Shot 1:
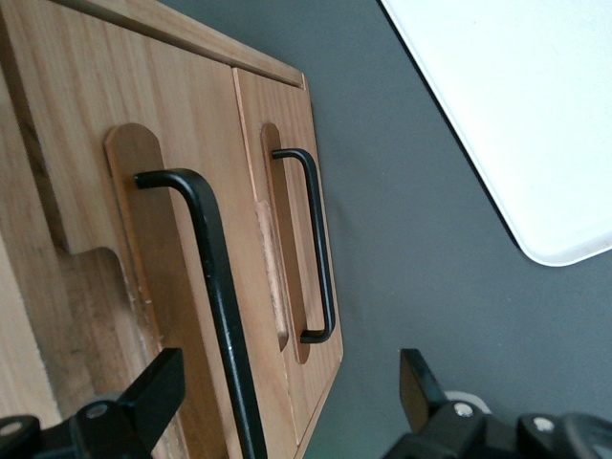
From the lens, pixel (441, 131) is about 376 mm away.
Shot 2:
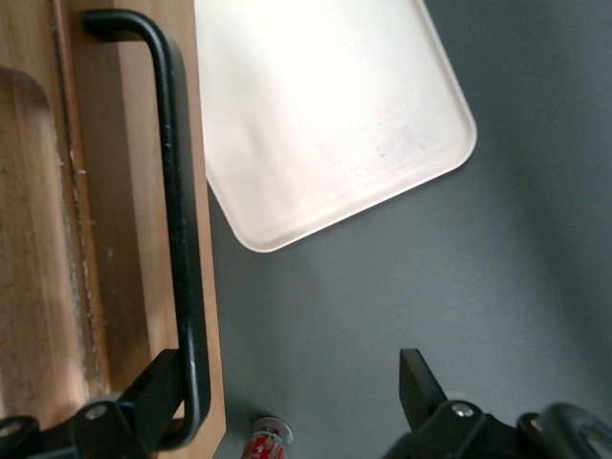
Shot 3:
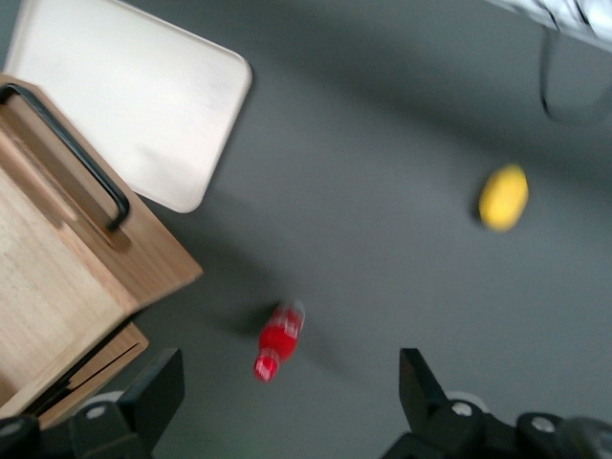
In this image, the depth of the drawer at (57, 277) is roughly 405 mm.
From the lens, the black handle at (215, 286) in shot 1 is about 161 mm away.
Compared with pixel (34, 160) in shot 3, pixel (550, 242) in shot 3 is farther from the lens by 250 mm.
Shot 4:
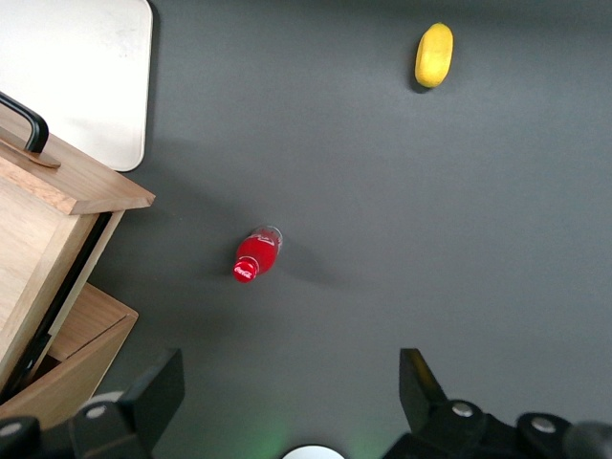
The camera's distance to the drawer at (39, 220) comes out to 391 mm.
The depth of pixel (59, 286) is 372 mm.
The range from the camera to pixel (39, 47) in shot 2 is 120 mm.
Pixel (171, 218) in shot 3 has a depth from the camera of 622 mm.
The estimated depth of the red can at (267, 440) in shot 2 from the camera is 419 mm.
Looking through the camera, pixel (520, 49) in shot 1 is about 337 mm away.
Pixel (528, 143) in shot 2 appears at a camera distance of 365 mm.
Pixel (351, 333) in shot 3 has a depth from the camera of 620 mm.
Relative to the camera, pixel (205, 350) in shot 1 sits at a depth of 199 mm.
